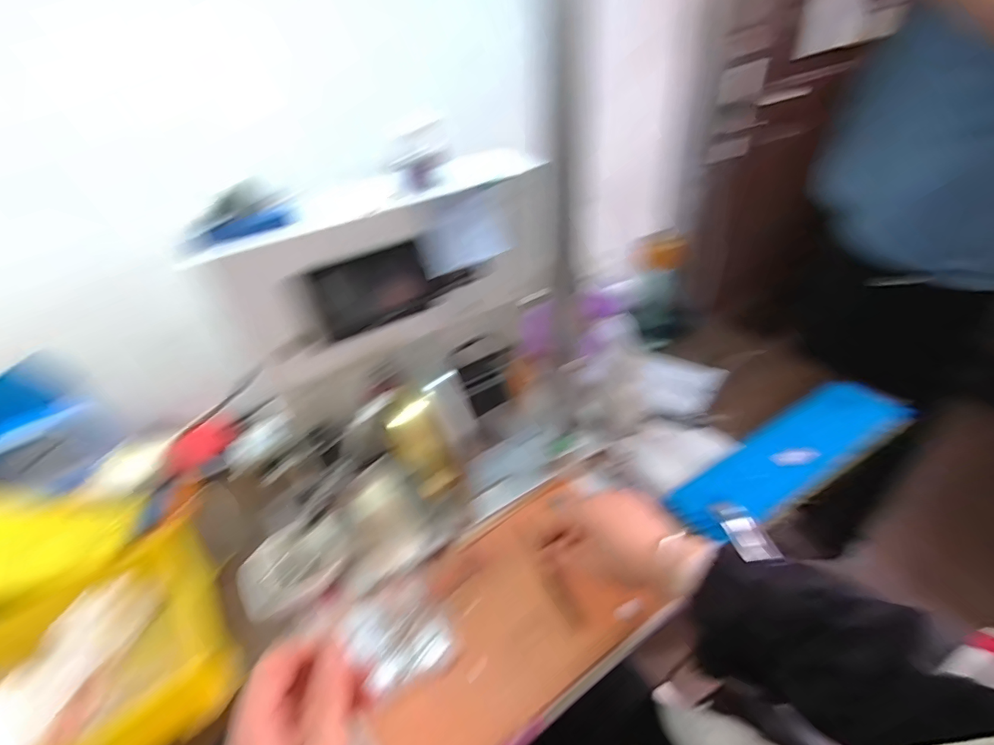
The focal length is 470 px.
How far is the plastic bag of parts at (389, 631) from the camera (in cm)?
45.3
